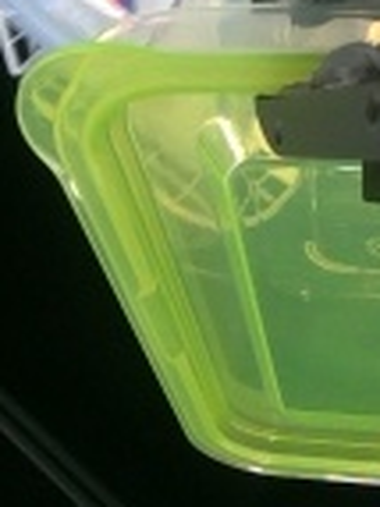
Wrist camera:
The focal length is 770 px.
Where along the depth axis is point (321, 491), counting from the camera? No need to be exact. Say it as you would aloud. One hundred seventeen centimetres.
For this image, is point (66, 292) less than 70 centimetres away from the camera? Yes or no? No.
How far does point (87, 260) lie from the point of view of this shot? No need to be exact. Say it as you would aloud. One hundred twenty-seven centimetres.
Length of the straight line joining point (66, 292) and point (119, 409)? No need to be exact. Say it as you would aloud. Twenty centimetres.
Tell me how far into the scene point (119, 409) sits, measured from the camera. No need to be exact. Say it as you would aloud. One hundred nineteen centimetres.
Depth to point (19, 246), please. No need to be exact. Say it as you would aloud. One hundred twenty-seven centimetres.
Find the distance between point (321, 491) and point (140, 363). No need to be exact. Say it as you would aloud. Thirty-two centimetres.
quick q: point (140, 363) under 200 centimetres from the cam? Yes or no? Yes.
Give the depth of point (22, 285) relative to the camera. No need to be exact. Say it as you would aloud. One hundred twenty-five centimetres.
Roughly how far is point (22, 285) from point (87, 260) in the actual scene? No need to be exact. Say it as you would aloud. Ten centimetres.
